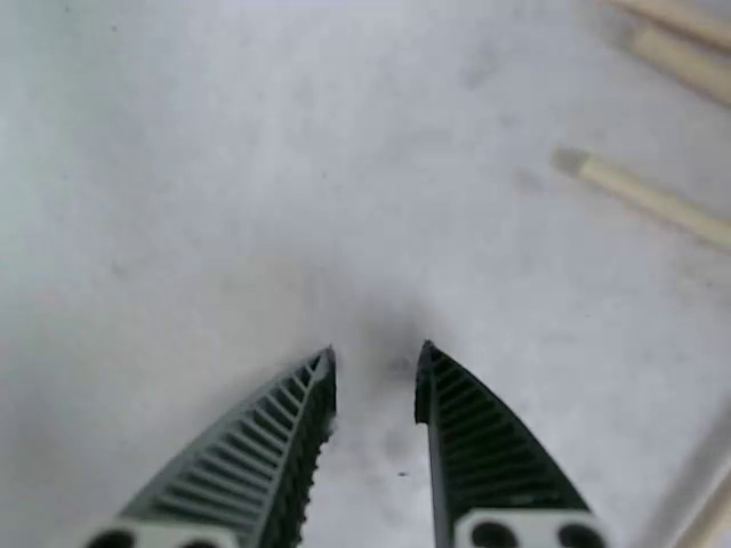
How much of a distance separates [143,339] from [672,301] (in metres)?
0.132

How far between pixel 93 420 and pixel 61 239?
0.050 m

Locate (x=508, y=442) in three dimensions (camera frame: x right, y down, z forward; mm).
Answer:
(25, 30, 92)

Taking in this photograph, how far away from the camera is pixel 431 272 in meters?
0.126

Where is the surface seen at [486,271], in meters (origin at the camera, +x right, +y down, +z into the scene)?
(0.029, -0.001, 0.124)

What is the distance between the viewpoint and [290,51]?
127mm

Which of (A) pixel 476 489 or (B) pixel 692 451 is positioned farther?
(B) pixel 692 451

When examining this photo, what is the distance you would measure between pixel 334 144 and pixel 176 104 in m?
0.042

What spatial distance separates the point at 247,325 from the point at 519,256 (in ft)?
0.231

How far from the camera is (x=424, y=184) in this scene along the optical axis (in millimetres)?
125

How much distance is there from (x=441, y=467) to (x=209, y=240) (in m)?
0.082

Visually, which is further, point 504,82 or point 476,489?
point 504,82

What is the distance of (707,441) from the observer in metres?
0.120

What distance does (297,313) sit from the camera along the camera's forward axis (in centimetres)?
13.2

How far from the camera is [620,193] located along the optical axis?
11.8 centimetres

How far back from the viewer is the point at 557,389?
0.124 meters

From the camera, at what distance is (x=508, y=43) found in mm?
119

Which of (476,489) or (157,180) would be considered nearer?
(476,489)

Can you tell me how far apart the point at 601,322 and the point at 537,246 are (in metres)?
0.023

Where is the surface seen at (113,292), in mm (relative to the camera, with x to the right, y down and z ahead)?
(-68, 5, 139)

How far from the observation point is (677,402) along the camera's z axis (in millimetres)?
120
